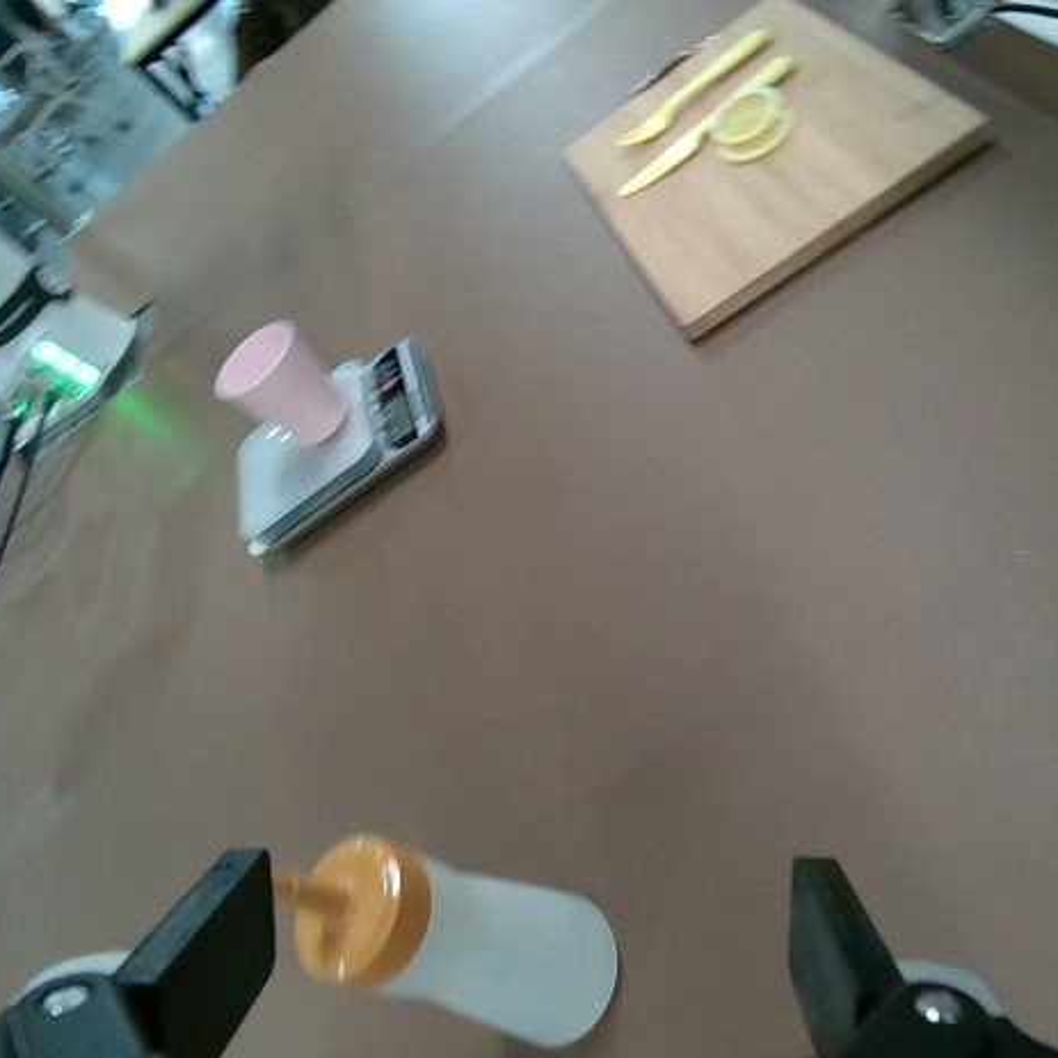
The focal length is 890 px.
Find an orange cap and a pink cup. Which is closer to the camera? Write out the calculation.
Orange cap: at (366, 947), depth ≈ 31.6 cm
Pink cup: at (275, 375), depth ≈ 68.5 cm
Depths: 31.6 < 68.5
Closer: orange cap
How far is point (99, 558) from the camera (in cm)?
93.4
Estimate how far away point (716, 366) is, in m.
0.61
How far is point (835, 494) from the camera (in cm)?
50.5
